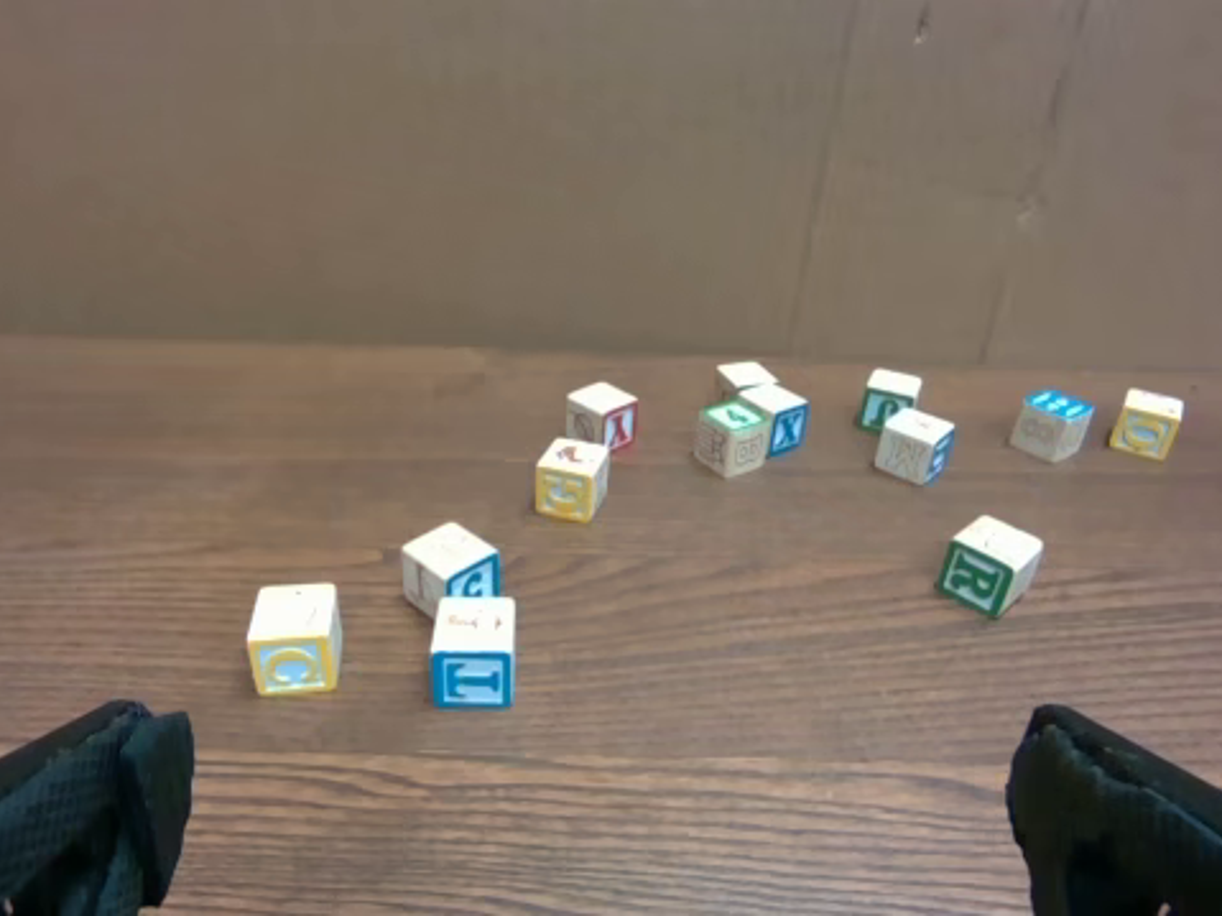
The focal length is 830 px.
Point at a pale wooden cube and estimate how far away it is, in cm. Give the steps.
Location: (450, 560)
Opposite edges: (403, 581), (495, 552)
Apparent size = sqrt((495 - 403)^2 + (581 - 552)^2) = 96 px
True size: about 4.3 cm
Depth = focal length * true size / apparent size = 830 * 4.3 / 96 = 37.2 cm
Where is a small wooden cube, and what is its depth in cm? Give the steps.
Location: (473, 644)
Opposite edges: (473, 600), (473, 708)
Apparent size = 708 - 600 = 108 px
True size: about 4.0 cm
Depth = focal length * true size / apparent size = 830 * 4.0 / 108 = 30.7 cm
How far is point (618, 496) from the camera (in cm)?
45.0
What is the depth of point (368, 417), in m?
0.521
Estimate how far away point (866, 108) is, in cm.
53.8
